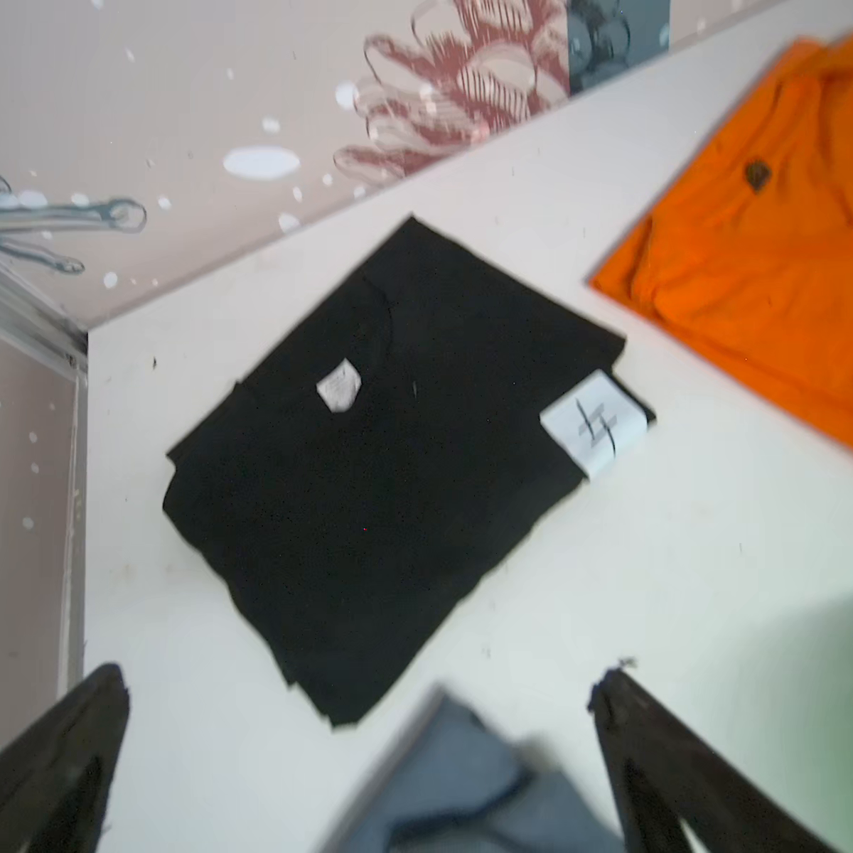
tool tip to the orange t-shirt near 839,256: 381 mm.
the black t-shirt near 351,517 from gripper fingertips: 217 mm.
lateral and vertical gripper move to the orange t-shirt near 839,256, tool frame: Right: 292 mm, up: 39 mm.
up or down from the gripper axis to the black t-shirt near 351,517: Down.
